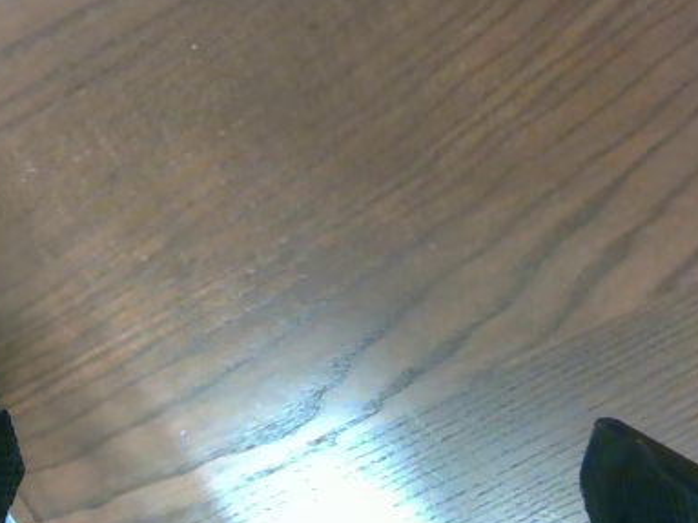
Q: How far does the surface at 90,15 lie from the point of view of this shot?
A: The camera is 24.0 cm from the surface at 90,15.
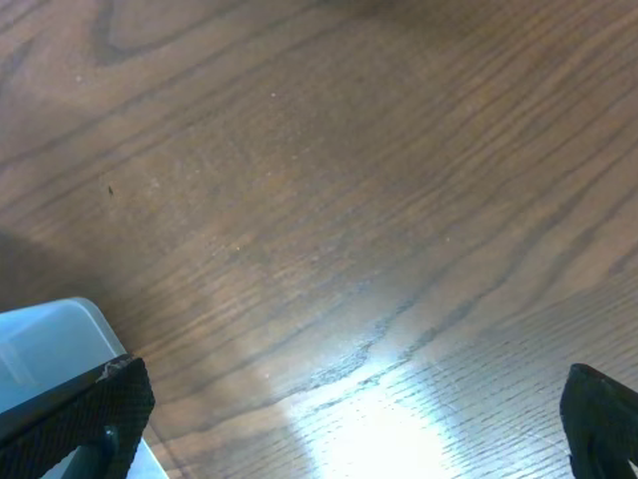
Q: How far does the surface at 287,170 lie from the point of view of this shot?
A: The camera is 25.6 cm from the surface at 287,170.
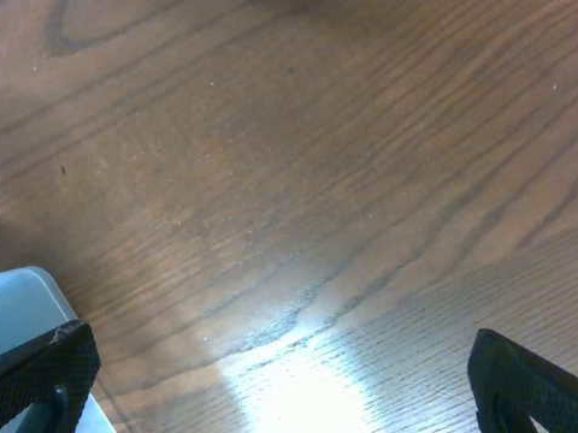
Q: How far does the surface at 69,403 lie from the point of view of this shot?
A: The camera is 8.3 cm from the surface at 69,403.
